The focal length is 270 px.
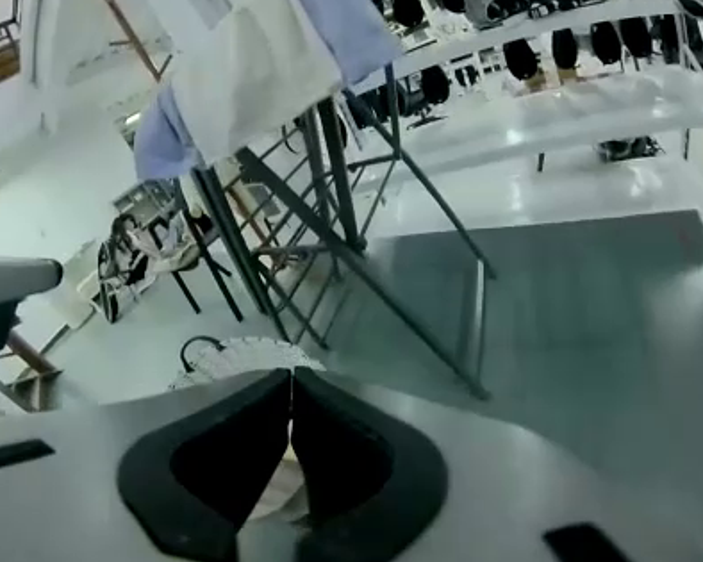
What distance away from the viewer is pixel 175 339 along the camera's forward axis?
4.773ft

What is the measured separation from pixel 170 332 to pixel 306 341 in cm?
109.7

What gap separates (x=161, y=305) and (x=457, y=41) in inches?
98.42

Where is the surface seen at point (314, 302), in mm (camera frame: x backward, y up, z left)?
(-1209, -98, 161)

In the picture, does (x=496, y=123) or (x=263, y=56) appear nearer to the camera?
(x=263, y=56)

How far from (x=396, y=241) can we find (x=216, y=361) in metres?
0.966

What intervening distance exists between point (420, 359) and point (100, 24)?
368.1cm

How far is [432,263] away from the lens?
112.2cm

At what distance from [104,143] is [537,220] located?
513.5 cm

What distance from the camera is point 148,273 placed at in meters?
2.718

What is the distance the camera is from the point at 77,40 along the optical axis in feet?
3.588

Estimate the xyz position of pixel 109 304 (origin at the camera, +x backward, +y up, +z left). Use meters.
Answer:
(-2.134, -0.340, 2.460)

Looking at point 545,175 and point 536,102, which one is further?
point 545,175

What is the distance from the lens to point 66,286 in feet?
7.456

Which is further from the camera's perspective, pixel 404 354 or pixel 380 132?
pixel 404 354

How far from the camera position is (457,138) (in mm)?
1110

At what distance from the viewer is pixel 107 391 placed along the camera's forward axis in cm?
129.0

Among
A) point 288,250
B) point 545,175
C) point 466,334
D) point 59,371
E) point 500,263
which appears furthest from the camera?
point 59,371

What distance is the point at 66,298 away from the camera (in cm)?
227.5

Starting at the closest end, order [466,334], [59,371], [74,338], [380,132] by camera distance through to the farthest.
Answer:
1. [380,132]
2. [466,334]
3. [59,371]
4. [74,338]

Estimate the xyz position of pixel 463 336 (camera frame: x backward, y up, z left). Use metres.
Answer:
(-0.854, -0.178, -0.352)

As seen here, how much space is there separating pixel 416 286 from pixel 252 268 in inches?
26.64

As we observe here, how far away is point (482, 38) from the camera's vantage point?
61.0cm
